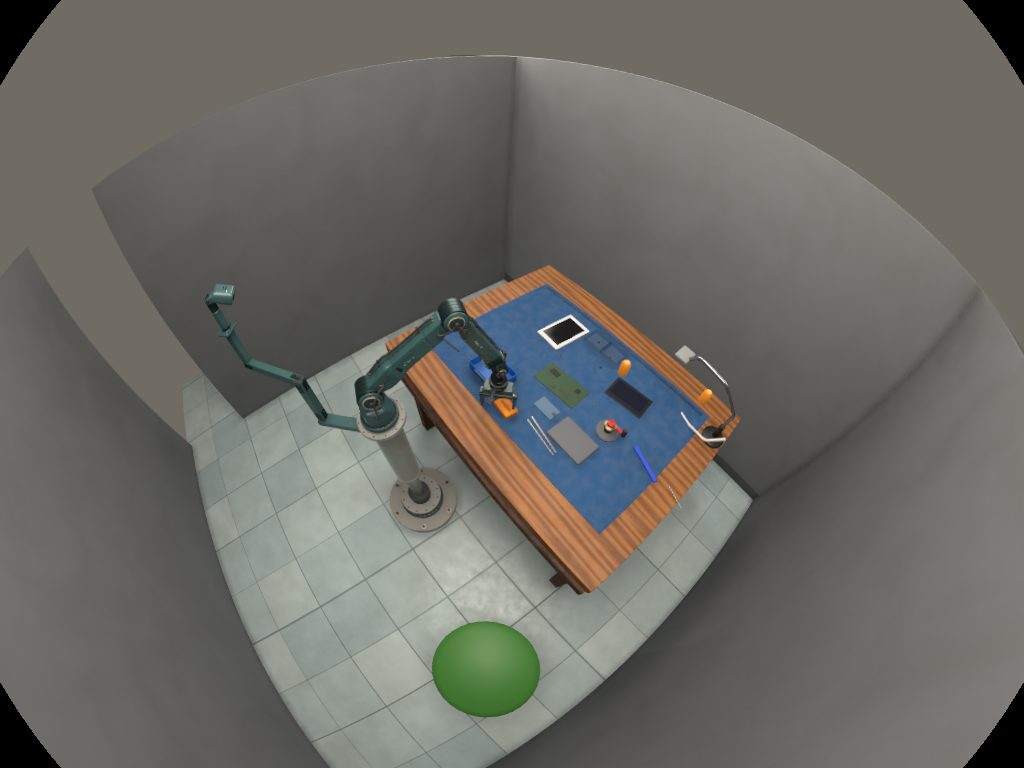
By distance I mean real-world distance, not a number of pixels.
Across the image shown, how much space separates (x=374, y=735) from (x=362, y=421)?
1.646 metres

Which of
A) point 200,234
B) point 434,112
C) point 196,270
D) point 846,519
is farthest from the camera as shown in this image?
point 434,112

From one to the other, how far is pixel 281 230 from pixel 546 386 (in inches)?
64.46

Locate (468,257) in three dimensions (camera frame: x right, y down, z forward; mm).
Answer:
(-338, -984, 2649)

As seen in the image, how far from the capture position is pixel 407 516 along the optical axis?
1791 millimetres

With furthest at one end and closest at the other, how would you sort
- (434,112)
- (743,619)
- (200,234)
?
(434,112) → (200,234) → (743,619)

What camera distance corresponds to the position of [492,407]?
4.648 feet

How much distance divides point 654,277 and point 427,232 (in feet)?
4.913

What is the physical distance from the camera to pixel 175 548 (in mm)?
1135

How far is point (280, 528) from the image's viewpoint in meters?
1.694

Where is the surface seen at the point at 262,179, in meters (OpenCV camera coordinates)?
(-1.250, -1.024, 1.274)

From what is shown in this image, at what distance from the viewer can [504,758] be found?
1036 mm

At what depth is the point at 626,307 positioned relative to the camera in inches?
84.63

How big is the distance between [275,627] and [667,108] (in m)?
3.321

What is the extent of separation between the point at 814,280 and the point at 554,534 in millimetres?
1500

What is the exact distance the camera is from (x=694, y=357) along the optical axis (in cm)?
119.1

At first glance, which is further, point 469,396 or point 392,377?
point 469,396

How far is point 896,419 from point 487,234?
2.786 meters

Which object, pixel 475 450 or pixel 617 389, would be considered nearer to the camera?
pixel 475 450

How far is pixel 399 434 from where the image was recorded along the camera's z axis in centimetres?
122.2

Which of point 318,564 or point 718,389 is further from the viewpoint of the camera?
point 718,389

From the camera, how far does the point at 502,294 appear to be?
1842 mm

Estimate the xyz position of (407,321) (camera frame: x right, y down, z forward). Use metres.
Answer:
(-0.817, -0.489, 2.684)
